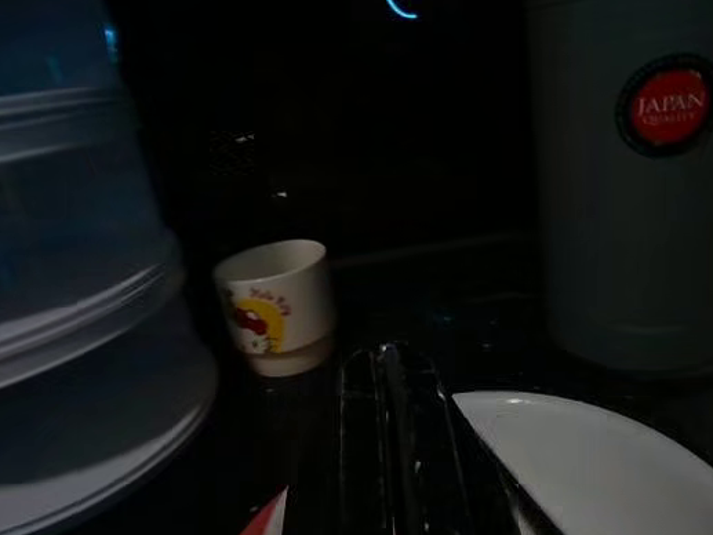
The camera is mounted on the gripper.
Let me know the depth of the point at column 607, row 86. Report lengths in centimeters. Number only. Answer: 28.8
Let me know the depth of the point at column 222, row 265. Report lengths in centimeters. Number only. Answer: 42.2
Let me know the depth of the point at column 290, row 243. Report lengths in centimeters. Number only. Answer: 44.3
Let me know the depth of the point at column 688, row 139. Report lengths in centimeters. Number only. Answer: 28.6
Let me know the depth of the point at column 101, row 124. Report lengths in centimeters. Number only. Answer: 31.8
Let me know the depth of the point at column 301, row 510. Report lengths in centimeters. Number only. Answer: 6.9
